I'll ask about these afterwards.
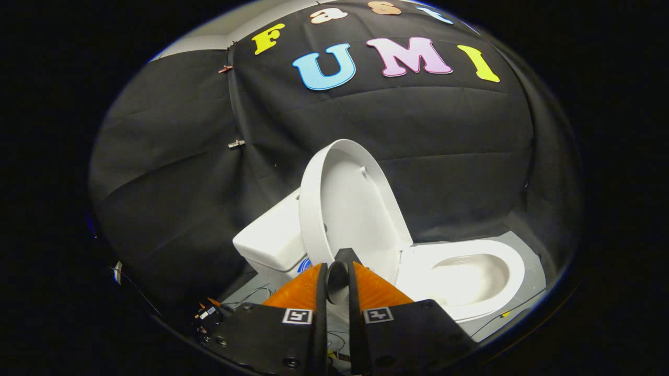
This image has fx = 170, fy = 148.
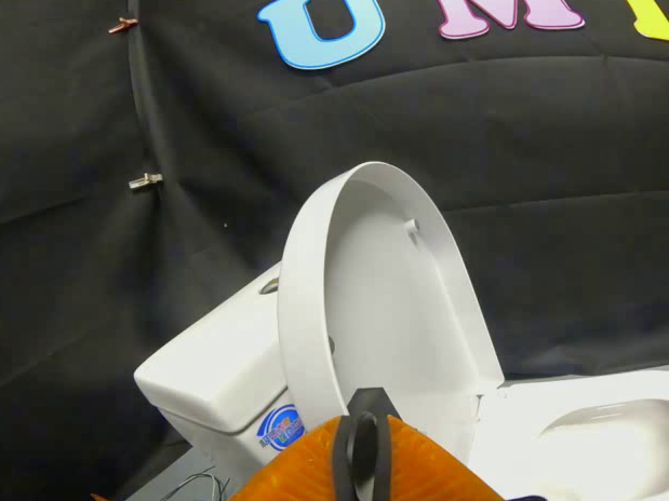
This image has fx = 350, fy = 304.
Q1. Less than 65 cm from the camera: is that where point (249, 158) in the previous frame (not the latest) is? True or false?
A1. False

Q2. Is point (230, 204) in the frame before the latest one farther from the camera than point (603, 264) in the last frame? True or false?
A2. True

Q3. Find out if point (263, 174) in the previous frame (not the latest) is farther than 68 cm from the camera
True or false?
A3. True

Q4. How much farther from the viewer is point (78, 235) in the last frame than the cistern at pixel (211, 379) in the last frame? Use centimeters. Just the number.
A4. 61.3

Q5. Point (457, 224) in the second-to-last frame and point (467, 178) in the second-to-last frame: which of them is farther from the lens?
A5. point (457, 224) in the second-to-last frame

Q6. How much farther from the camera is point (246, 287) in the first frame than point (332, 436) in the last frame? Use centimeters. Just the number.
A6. 69.0

